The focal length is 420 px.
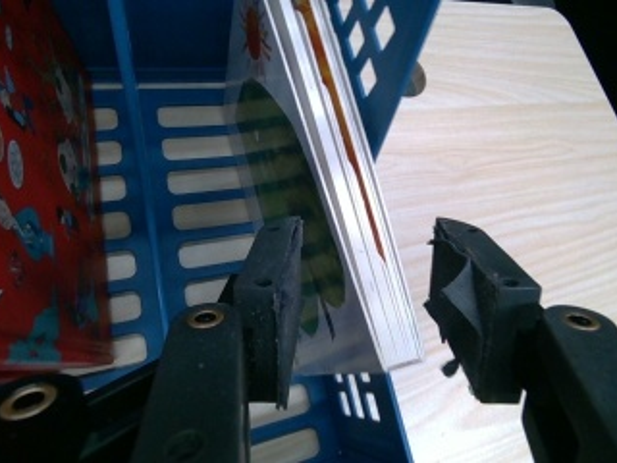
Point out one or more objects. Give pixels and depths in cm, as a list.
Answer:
- white-edged books (349,211): 14.1 cm
- red book (2,193): 13.4 cm

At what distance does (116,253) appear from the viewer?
0.243m

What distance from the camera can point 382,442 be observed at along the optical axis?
0.602 feet

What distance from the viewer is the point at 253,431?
0.761 feet

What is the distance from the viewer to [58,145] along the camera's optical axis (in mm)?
191

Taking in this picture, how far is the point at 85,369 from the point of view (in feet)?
0.723

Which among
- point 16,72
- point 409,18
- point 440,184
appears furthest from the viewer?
point 440,184

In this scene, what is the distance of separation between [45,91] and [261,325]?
0.558ft

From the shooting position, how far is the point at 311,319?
0.605ft

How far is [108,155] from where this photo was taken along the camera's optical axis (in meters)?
0.260

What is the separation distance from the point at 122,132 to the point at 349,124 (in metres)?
0.175

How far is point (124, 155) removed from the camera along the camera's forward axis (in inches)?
10.29

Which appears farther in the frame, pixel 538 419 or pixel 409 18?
pixel 409 18

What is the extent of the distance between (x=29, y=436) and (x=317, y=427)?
0.211 metres

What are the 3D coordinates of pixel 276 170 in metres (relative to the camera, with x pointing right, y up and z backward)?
(-0.014, 0.028, -0.193)

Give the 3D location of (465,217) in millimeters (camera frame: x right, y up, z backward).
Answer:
(124, 11, -322)

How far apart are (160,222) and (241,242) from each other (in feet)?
0.161

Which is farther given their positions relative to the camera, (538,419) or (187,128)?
(187,128)
